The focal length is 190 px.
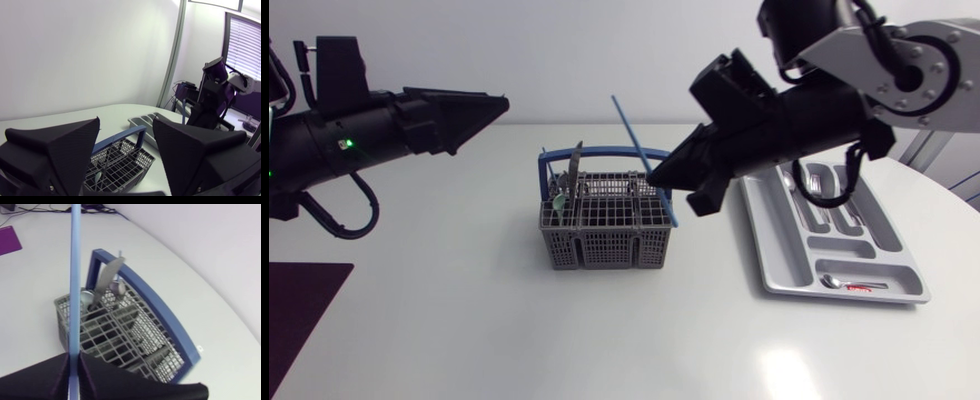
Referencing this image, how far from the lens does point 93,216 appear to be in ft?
2.86

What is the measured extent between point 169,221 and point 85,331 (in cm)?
65.7

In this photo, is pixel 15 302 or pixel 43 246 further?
pixel 43 246

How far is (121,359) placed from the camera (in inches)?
10.08

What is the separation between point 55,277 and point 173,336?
42.4 centimetres

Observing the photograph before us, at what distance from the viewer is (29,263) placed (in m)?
0.52

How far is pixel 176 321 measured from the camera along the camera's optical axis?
0.650ft

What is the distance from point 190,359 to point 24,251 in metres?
0.62

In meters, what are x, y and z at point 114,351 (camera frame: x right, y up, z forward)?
(-0.021, -0.072, 0.264)

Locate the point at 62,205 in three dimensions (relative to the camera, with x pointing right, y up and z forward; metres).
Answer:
(-0.362, 0.572, 0.935)

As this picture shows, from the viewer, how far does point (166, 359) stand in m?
0.28

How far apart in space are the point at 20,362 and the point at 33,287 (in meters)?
0.23

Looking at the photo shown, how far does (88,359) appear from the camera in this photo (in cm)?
8.4

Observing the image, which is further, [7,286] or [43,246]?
[43,246]

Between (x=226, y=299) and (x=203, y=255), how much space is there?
0.18 metres

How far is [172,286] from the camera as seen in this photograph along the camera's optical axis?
0.60 meters

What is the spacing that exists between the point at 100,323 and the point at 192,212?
58.9 centimetres

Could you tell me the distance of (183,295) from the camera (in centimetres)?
58.8

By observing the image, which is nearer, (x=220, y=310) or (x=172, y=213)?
(x=220, y=310)

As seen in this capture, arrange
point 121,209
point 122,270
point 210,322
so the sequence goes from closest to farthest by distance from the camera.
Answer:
point 122,270 < point 210,322 < point 121,209

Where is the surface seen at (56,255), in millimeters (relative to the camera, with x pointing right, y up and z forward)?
(-241, 159, 578)

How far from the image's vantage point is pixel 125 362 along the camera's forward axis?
0.25 meters

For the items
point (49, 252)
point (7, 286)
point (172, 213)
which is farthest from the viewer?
point (172, 213)
